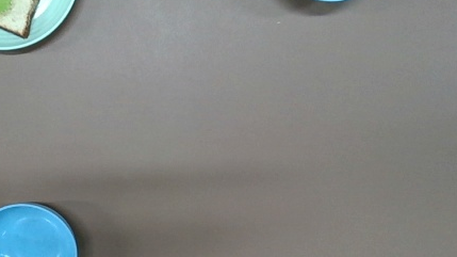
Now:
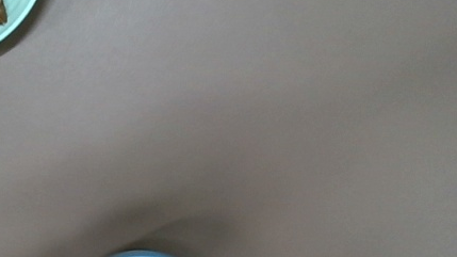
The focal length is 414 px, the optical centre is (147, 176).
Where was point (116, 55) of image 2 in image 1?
[84, 85]
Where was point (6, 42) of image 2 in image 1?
[23, 49]
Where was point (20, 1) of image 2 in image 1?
[40, 30]
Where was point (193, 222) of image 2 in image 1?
[90, 206]
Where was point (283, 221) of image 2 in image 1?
[148, 231]
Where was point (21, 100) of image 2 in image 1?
[16, 86]
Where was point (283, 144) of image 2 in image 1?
[165, 183]
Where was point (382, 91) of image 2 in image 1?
[239, 177]
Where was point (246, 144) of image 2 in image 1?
[142, 173]
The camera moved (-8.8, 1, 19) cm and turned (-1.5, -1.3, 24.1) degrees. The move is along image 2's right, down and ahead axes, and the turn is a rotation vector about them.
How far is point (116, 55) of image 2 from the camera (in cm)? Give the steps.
Same point in image 1: (84, 85)
Lens distortion: small
With the camera's turn undone = (84, 85) rotated by (1.5, 1.3, -24.1) degrees = (59, 106)
Shift in x = 59 − 116 = -57 px
Pixels from centre = 59 − 147 = -88 px
Depth = (focal length × move right − pixels from centre × move ahead) ÷ shift = (414 × (-8.8) − (-88) × 19) ÷ (-57) = (-3643.2 − (-1672)) ÷ (-57) = -1971.2 ÷ (-57) = 34.6 cm
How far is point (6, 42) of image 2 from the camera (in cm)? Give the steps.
Same point in image 1: (23, 49)
Lens distortion: small
With the camera's turn undone = (23, 49) rotated by (1.5, 1.3, -24.1) degrees = (-11, 98)
Shift in y = 98 − 42 = 56 px
Pixels from centre = 98 − 176 = -78 px
Depth = (focal length × move down − pixels from centre × move ahead) ÷ shift = (414 × 1 − (-78) × 19) ÷ 56 = (414 − (-1482)) ÷ 56 = 1896 ÷ 56 = 33.9 cm
